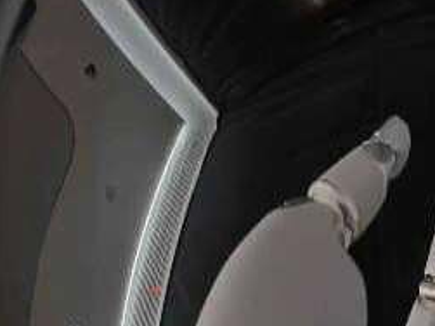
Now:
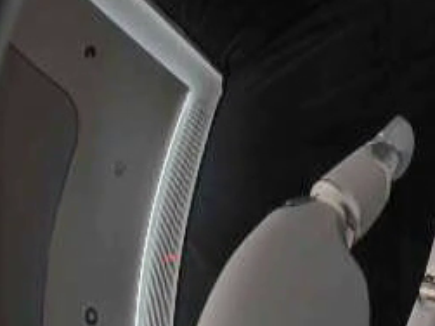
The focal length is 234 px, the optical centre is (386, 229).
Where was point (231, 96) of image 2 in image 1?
[224, 134]
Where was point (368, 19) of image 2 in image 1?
[362, 77]
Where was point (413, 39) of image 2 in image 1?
[405, 104]
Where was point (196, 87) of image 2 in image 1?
[191, 121]
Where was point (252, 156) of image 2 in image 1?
[241, 204]
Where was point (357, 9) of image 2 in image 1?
[353, 64]
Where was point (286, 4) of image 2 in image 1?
[285, 48]
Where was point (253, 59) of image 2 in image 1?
[249, 99]
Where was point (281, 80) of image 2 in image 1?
[274, 128]
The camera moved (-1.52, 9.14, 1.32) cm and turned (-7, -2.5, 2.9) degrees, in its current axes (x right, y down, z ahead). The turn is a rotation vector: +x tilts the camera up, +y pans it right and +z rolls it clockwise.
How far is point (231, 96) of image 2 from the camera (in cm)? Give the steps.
Same point in image 1: (224, 134)
Lens distortion: too large to triangulate
Depth ≈ 119.8 cm
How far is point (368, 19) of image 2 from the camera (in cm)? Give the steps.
Same point in image 1: (362, 77)
Lens distortion: too large to triangulate
Depth ≈ 86.6 cm
